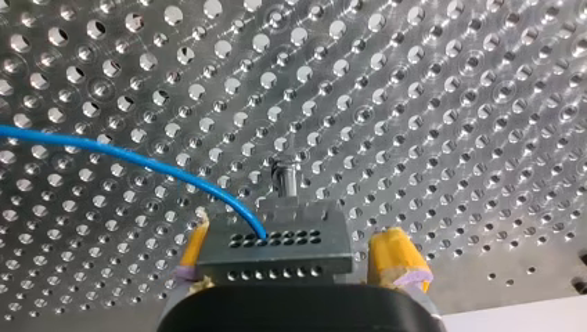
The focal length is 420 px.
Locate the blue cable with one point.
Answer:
(139, 161)

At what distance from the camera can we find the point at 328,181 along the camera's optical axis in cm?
26.3

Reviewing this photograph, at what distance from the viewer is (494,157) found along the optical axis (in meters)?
0.259

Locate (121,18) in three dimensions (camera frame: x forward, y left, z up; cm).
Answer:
(20.7, 8.6, 7.9)

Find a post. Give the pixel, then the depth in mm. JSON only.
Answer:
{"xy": [285, 176], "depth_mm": 247}

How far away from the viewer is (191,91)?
0.750 feet

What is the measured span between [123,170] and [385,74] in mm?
164

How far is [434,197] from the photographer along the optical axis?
273 mm

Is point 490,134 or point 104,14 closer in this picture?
point 104,14

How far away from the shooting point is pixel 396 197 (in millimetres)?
273

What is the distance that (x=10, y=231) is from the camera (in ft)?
0.899

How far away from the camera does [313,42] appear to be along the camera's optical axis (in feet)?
0.710

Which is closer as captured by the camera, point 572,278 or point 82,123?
point 82,123

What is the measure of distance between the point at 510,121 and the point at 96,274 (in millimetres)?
291

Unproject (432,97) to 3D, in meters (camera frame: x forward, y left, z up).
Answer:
(0.236, -0.077, 0.045)

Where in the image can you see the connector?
(277, 242)

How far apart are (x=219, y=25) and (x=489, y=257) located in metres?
0.243

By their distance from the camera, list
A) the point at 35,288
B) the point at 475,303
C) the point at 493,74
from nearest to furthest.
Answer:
the point at 493,74 → the point at 35,288 → the point at 475,303

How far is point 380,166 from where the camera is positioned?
0.259 metres

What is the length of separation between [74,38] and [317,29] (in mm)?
123
